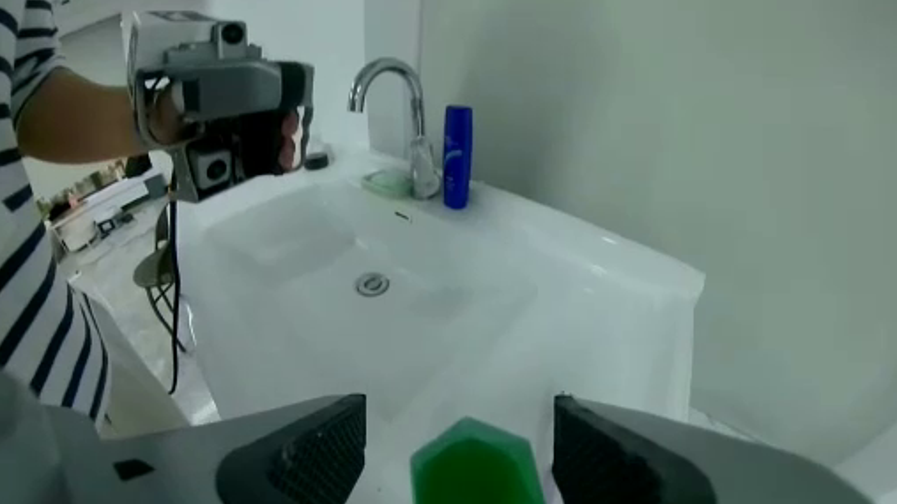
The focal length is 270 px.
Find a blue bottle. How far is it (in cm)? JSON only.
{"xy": [455, 156], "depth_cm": 43.0}
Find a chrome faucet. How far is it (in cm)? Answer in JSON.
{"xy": [418, 117], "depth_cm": 43.3}
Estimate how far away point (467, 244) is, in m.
0.446
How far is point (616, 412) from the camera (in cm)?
6.8
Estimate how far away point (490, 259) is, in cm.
42.9
